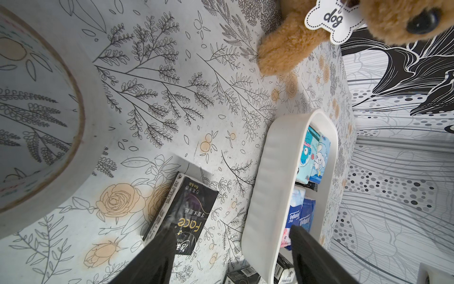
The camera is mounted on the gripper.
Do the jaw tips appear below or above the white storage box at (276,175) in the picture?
below
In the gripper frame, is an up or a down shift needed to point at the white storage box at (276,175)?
down
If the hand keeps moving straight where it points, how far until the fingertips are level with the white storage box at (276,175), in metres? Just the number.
0.109
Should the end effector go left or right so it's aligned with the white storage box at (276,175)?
right
